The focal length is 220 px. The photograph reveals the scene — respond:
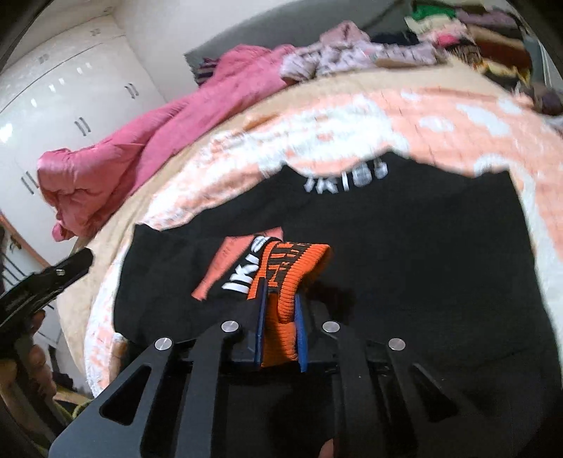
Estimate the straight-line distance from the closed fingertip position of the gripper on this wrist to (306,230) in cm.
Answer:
7.9

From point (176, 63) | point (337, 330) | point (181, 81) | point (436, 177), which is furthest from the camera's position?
point (181, 81)

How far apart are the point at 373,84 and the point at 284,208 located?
20.02 inches

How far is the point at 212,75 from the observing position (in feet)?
4.77

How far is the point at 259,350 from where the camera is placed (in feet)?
0.22

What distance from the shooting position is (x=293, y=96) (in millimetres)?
598

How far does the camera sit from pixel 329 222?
0.19 metres

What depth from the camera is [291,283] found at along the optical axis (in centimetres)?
10.7

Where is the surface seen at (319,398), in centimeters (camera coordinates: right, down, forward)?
(2.5, 10.4, 10.3)

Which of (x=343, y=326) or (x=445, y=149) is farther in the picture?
(x=445, y=149)

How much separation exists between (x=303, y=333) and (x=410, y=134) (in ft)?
1.01

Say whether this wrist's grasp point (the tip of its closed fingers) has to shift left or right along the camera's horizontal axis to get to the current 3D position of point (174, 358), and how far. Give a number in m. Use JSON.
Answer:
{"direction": "left", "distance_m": 0.037}

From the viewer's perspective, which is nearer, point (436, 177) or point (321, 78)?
point (436, 177)

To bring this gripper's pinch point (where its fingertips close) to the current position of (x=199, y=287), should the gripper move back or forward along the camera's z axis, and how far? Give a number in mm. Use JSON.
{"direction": "forward", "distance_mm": 61}

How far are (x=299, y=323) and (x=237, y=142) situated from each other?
427mm

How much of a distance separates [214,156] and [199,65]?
1.92 meters

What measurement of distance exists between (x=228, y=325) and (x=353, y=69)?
870mm

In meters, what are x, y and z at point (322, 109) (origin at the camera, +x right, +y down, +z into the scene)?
(0.091, -0.262, 0.403)

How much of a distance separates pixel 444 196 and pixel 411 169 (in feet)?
0.16

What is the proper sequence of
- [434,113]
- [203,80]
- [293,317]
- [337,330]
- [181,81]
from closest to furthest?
1. [337,330]
2. [293,317]
3. [434,113]
4. [203,80]
5. [181,81]

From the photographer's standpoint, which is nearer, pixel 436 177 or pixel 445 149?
pixel 436 177

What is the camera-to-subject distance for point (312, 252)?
0.12 m

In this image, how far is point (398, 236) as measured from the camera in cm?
15.3

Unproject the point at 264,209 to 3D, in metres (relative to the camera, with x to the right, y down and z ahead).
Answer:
(-0.017, -0.024, 0.237)

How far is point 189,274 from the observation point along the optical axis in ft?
0.67

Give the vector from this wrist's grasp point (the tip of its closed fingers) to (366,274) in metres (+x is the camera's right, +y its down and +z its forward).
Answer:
(0.061, -0.005, 0.016)

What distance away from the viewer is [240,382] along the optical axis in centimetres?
12.8
